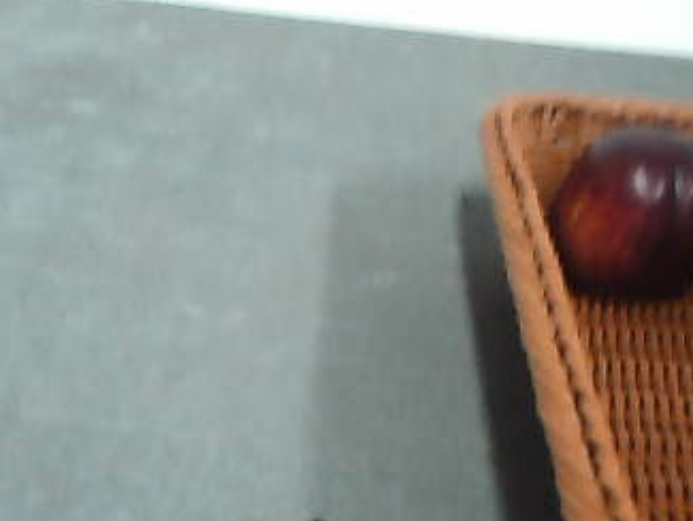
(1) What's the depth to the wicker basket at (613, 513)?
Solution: Maybe 0.211m.
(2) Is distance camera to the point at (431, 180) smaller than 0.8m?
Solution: yes
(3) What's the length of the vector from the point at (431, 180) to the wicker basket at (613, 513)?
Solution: Estimated: 0.305m.
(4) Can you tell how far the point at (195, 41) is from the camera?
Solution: Around 0.654m.
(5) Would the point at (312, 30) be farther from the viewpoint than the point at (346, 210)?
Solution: yes
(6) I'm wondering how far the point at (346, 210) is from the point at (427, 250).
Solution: Around 0.048m.
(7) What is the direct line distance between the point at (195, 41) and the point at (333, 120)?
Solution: I'd say 0.150m.
